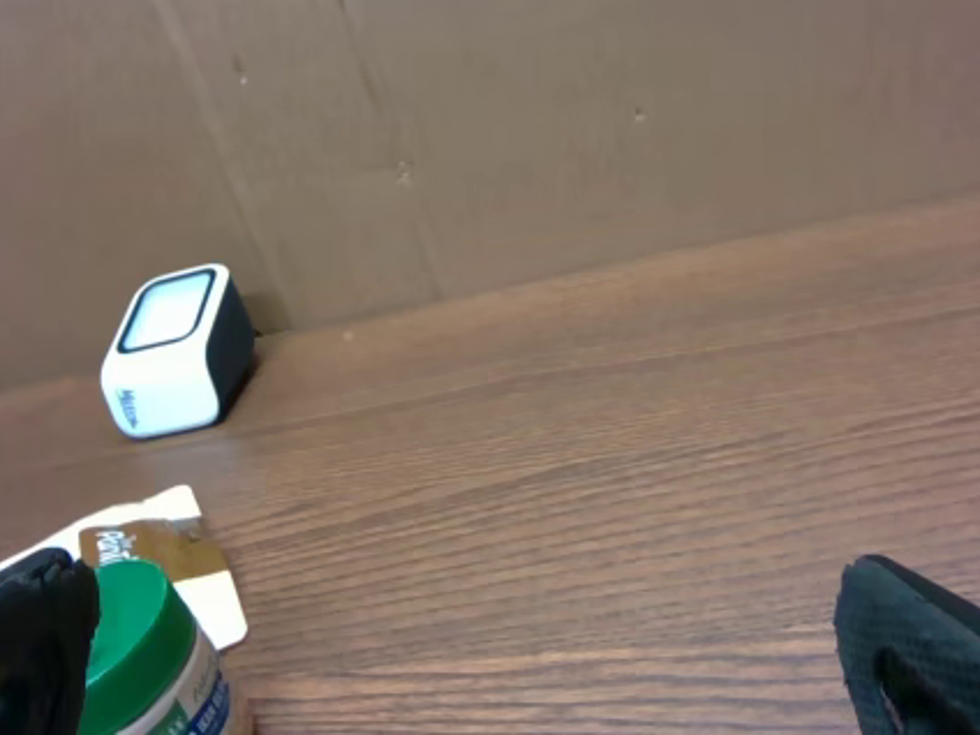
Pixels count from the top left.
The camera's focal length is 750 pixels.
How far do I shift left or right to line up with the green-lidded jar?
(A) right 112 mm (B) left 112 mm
B
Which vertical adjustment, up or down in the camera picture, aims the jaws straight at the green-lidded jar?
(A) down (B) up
A
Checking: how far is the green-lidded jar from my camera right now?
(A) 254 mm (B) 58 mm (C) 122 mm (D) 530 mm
A
